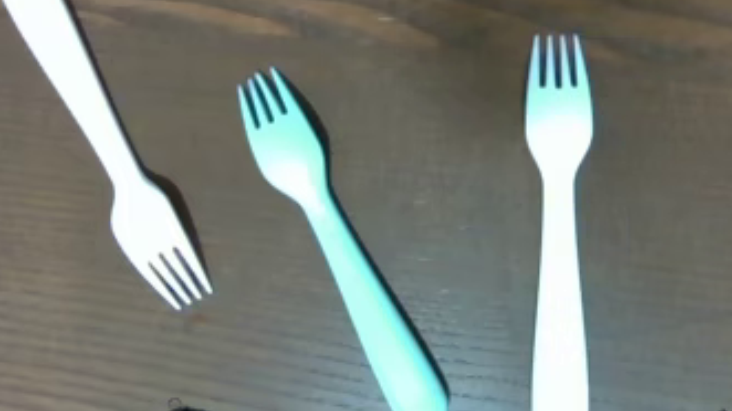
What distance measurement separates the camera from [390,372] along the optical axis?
28.7 cm

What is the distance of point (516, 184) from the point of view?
0.932ft

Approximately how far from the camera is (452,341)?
0.29m

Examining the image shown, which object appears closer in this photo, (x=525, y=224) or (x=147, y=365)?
(x=525, y=224)

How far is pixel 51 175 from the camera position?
12.61 inches

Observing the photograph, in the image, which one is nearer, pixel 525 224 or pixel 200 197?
pixel 525 224

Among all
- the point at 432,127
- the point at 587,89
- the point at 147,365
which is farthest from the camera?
the point at 147,365

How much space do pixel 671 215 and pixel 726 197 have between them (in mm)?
23

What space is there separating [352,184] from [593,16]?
0.389 ft

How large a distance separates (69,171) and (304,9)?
120 mm

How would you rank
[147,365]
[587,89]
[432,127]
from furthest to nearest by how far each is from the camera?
[147,365]
[432,127]
[587,89]

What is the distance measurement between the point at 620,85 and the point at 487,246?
8.4 cm

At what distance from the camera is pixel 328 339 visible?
298mm

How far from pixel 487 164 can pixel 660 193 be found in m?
0.07

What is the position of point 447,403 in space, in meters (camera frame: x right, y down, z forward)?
(0.034, 0.080, 0.289)

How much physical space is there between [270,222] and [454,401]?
10.4 cm

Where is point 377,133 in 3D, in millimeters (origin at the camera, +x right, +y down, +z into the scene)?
(5, -29, 295)

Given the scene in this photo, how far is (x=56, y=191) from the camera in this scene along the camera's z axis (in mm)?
320

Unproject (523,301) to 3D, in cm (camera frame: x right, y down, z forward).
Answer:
(6.3, 3.9, 28.3)

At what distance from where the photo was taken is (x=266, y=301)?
303 mm

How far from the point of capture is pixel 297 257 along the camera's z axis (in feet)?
0.99

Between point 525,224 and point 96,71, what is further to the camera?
point 96,71

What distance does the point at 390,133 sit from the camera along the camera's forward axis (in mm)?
294
